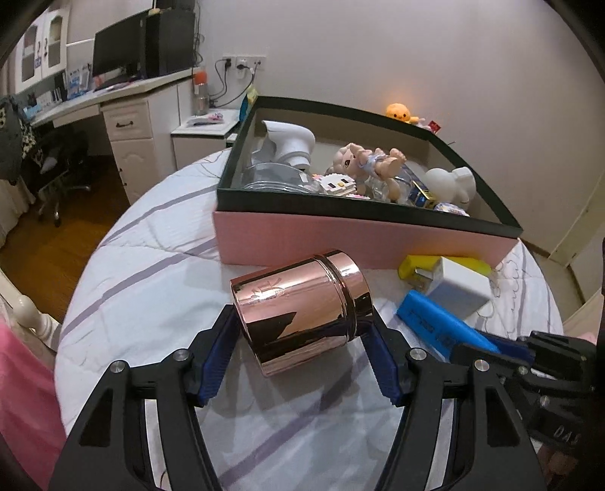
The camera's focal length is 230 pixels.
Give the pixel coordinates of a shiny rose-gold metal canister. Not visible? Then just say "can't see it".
(299, 310)
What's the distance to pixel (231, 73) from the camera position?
99 cm
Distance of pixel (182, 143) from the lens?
96 cm
